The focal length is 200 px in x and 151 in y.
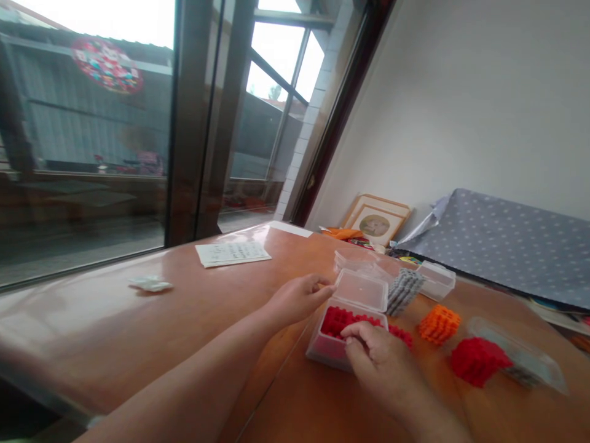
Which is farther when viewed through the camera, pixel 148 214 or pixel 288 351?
pixel 148 214

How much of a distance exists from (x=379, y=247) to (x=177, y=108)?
1.455 metres

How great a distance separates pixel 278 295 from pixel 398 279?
29.9cm

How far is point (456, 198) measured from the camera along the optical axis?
3.687 ft

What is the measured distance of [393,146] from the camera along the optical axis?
134.0 centimetres

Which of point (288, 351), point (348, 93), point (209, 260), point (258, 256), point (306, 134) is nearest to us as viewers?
point (288, 351)

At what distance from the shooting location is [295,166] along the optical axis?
1606 millimetres

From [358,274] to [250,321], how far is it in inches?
10.92

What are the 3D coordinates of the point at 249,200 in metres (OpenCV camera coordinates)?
(-0.406, -0.265, 2.018)

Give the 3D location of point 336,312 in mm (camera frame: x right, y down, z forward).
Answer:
(77, 224, 345)

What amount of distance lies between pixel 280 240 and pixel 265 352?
0.492m

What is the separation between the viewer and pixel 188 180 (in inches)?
30.86

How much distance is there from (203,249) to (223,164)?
0.449m

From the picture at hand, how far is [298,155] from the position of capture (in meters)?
1.569

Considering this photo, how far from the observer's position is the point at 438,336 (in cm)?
36.9

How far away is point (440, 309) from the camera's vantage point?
1.259 feet

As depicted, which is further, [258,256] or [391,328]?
[258,256]

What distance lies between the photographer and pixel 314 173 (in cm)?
152.1

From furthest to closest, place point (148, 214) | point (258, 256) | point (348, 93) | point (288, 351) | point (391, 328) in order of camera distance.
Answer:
point (348, 93) > point (148, 214) > point (258, 256) > point (391, 328) > point (288, 351)

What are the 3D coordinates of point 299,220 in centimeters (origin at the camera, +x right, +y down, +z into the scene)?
(5.0, -0.5, 174.2)

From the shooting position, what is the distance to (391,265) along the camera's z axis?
626 millimetres

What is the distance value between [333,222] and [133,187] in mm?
1386
